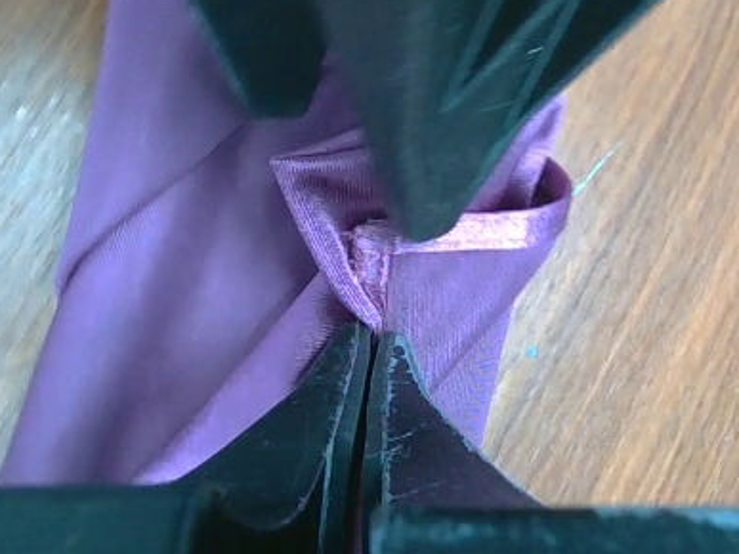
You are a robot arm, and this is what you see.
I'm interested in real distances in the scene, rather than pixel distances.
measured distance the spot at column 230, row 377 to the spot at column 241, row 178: 42 mm
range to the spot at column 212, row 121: 159 mm
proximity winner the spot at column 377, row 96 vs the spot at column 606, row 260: the spot at column 377, row 96
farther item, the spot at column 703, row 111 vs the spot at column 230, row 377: the spot at column 703, row 111
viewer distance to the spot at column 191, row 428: 153 mm
